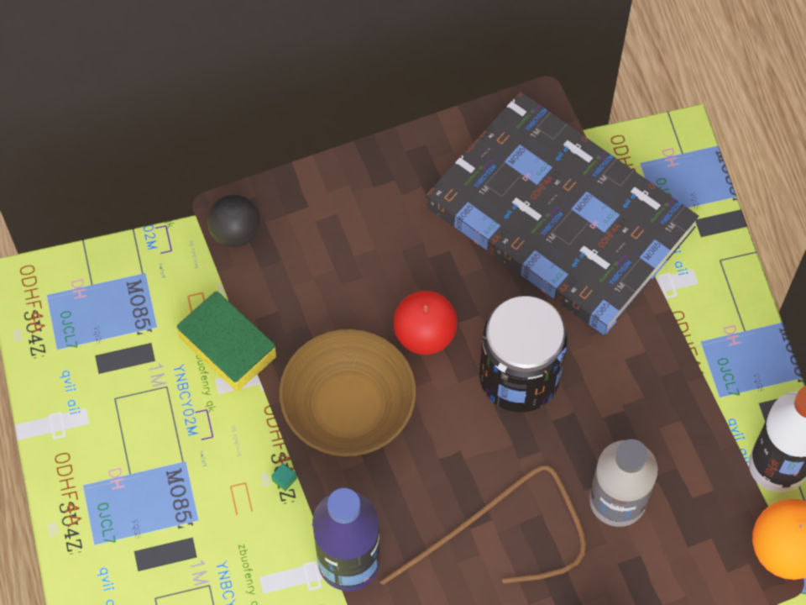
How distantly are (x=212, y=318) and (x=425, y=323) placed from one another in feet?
0.74

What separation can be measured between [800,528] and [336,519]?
1.515 ft

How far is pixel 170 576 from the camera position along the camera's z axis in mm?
1961

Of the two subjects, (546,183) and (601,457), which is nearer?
(601,457)

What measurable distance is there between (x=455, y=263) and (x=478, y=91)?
1.656 feet

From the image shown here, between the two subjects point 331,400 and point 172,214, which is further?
point 172,214

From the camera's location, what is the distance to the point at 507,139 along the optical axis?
213.7 cm

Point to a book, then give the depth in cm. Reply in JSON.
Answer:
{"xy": [562, 213], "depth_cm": 209.9}

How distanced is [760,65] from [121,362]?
141.8cm

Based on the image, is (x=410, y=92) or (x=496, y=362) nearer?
(x=496, y=362)

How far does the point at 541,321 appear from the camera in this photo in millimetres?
1944

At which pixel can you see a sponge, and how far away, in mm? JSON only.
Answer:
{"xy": [227, 340], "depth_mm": 2032}

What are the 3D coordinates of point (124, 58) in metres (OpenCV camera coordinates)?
(-0.326, -0.285, 2.276)

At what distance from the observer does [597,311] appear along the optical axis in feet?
6.73

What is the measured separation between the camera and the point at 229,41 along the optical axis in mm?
2298

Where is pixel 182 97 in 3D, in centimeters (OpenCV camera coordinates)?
(-27.0, -25.1, 238.5)

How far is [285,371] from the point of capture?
201.2cm

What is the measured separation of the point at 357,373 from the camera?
2047 millimetres

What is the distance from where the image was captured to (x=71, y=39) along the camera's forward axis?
221.4 centimetres
